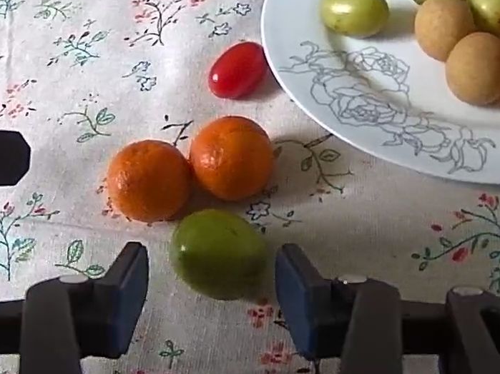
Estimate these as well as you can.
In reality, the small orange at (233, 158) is 0.031 metres wide.
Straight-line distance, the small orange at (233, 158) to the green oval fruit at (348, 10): 0.092 metres.
